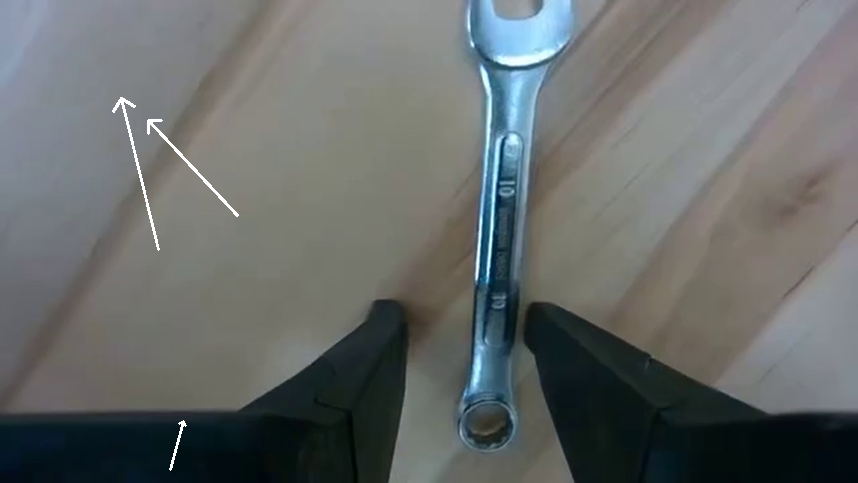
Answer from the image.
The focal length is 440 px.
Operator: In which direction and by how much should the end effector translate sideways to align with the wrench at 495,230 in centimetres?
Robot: 0.3 right
